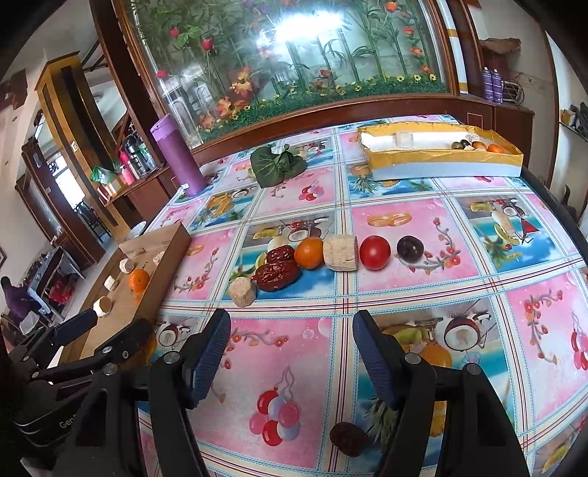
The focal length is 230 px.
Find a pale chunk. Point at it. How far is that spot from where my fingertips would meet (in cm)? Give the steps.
Where the fingertips would meet: at (292, 315), depth ≈ 12.9 cm
Pale chunk: at (341, 253), depth ≈ 19.8 cm
Ahead = object depth − fingertip depth = 19.8 − 12.9 = 6.9 cm
Right of the fingertips ≈ 4.4 cm
Down from the fingertips ≈ -3.6 cm
Distance = √(ahead² + right² + down²) = √(6.9² + 4.4² + (-3.6)²) = 8.9 cm
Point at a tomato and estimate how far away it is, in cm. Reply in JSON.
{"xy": [375, 252], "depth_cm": 19.0}
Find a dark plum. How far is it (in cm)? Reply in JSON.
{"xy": [410, 248], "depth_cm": 18.6}
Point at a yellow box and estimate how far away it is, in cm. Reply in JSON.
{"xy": [441, 161], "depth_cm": 24.9}
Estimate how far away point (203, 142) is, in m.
1.309
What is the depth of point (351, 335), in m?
0.166
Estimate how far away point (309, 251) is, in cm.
21.0
